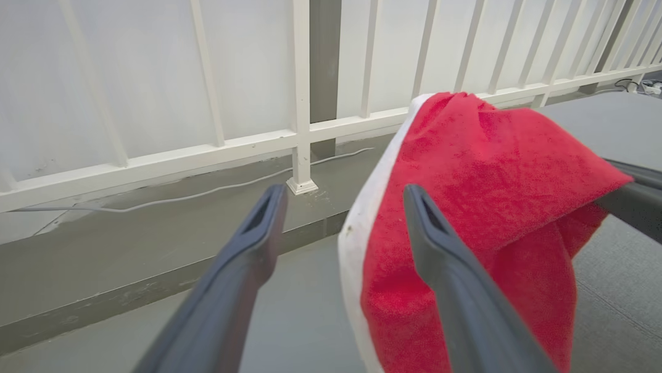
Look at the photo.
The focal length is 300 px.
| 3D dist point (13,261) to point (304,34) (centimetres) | 81.2 |
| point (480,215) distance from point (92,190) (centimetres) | 71.5 |
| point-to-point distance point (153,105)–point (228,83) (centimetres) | 21.1 |
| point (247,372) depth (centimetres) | 55.5 |
